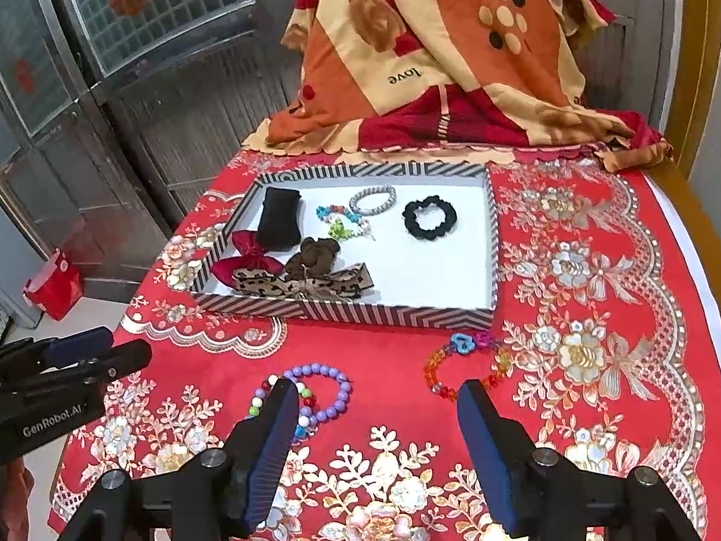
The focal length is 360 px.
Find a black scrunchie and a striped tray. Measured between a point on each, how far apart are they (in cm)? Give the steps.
Black scrunchie: at (438, 201), depth: about 42.5 cm
Striped tray: at (376, 314), depth: about 32.5 cm
Gap across the image: about 15.4 cm
Depth gap = 42.5 - 32.5 = 10.0 cm
Distance = sqrt(gap across the image^2 + depth gap^2) = sqrt(15.4^2 + 10.0^2) = 18.4 cm
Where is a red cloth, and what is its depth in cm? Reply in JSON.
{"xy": [380, 515], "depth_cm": 23.9}
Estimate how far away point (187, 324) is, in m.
0.393
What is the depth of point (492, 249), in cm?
34.5
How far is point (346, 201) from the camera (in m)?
0.470
